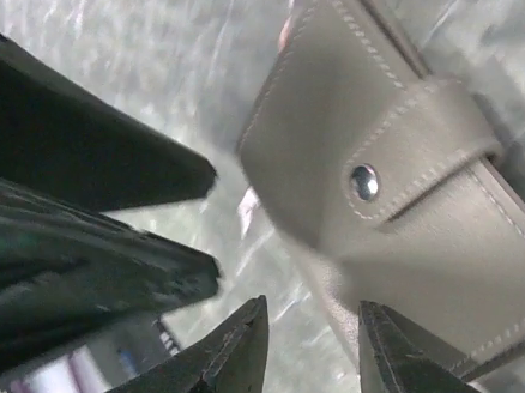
Q: How wide is the grey card holder @ (369,149), for grasping purposes? I need it in cm.
A: about 10.5 cm
Q: What depth would a depth sensor at the camera report for the grey card holder @ (369,149)? I need it in cm.
A: about 12.8 cm
